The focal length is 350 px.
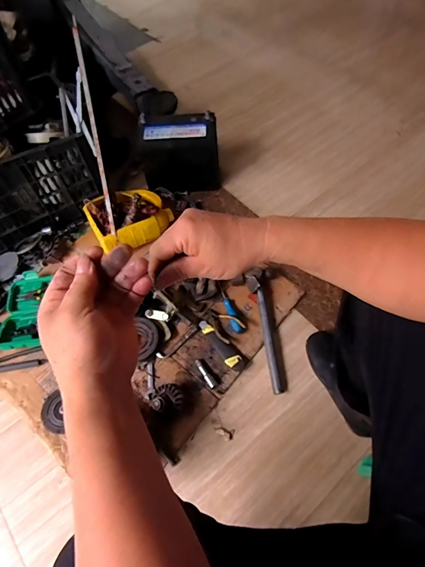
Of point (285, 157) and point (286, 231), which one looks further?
point (285, 157)

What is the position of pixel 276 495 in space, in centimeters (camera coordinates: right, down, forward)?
(13.1, 43.6, 71.1)

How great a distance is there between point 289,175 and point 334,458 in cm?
86.5

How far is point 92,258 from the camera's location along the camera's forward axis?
1.014 ft

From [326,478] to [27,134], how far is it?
1.169 metres

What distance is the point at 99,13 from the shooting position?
1.743 m

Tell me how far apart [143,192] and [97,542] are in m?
0.953

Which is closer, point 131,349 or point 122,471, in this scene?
point 122,471

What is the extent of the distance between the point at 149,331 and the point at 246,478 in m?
0.390

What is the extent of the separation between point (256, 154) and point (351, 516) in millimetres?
1062

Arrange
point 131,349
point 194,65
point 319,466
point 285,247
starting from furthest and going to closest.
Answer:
point 194,65
point 319,466
point 285,247
point 131,349

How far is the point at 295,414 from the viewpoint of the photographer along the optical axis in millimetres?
788

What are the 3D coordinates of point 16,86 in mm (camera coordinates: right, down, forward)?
(-501, -505, 883)

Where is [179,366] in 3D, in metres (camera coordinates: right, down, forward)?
(-0.080, 0.205, 0.850)

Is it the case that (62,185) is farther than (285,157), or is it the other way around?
(285,157)

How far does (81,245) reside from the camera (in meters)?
1.089

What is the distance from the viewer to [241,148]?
1220mm

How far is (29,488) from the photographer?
75.4cm

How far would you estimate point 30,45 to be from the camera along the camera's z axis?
1239 mm

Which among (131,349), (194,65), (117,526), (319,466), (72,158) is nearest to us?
(117,526)

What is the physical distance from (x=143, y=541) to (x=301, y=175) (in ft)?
3.775

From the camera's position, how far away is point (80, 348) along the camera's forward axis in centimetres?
26.1

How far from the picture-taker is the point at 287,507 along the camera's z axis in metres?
0.700
